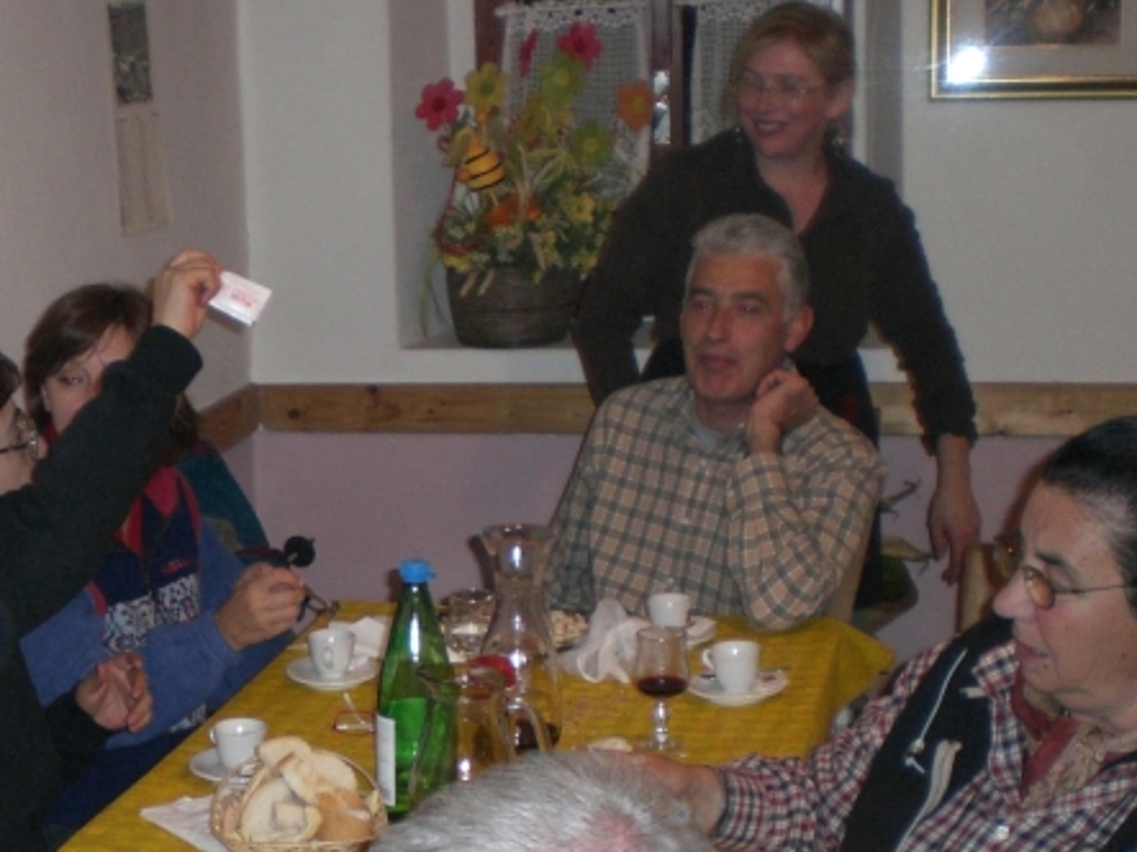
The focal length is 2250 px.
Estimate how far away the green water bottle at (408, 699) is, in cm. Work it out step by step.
Edges: (427, 561), (386, 804)
Real size ≈ 26.4 cm
Apparent size = √((427 - 386)² + (804 - 561)²) = 246 px
Distance = focal length × real size / apparent size = 2250 × 26.4 / 246 = 241.5 cm
